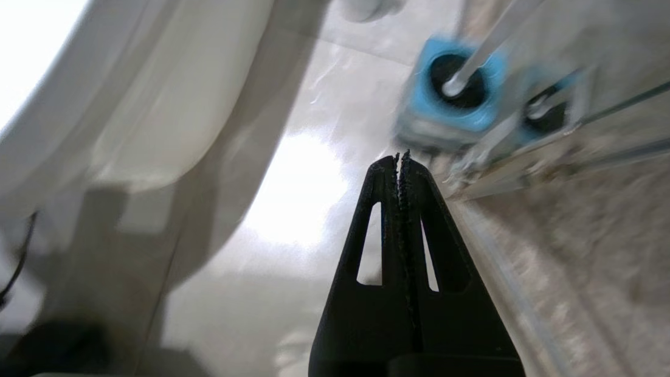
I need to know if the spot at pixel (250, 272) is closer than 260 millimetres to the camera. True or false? false
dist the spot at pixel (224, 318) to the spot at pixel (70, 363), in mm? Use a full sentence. In the real scene, the spot at pixel (224, 318) and the spot at pixel (70, 363) are separated by 193 millimetres, point to point.
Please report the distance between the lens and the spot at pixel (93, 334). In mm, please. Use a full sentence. The distance from the camera to the spot at pixel (93, 334) is 551 millimetres.
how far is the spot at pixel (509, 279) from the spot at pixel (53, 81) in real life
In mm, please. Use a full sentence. The segment joining the spot at pixel (53, 81) and the spot at pixel (509, 279) has a length of 570 millimetres.
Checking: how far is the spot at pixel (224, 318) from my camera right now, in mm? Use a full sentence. In this image, the depth of the spot at pixel (224, 318) is roughly 597 millimetres.
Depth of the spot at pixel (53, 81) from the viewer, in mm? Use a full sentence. The z-distance from the camera to the spot at pixel (53, 81) is 226 millimetres.
